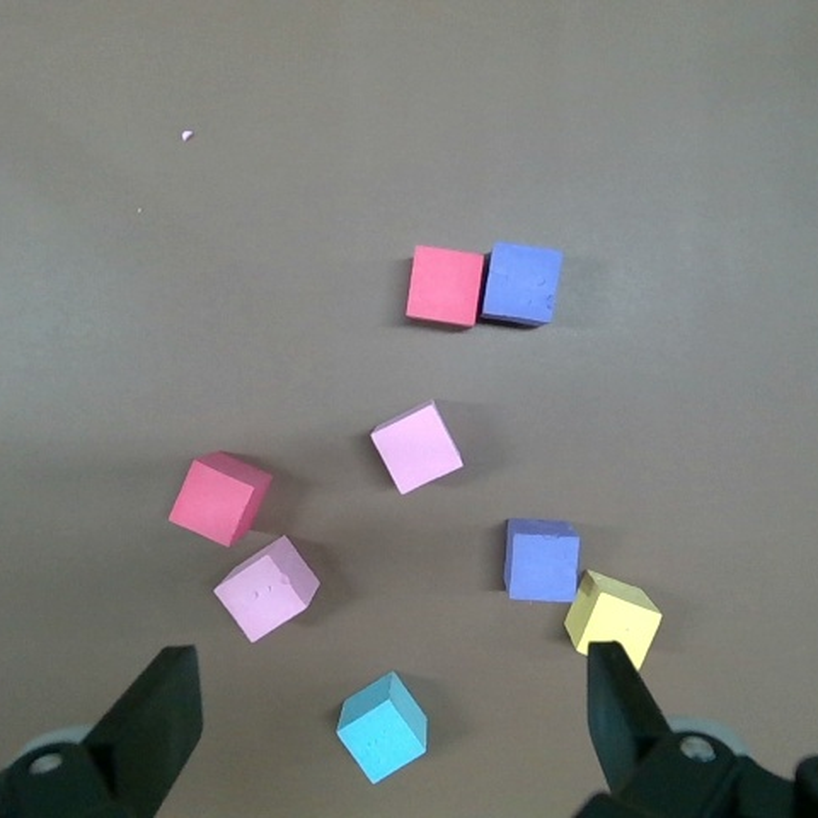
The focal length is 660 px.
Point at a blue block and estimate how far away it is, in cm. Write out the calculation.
Location: (384, 726)
Edges: (360, 692), (407, 765)
Size in pixels = sqrt((407 - 360)**2 + (765 - 692)**2) = 87 px
Real size ~ 7.7 cm
Depth = focal length * real size / size in pixels = 660 * 7.7 / 87 = 58.4 cm
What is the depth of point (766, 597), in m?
0.632
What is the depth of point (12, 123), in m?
0.612
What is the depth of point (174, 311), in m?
0.623
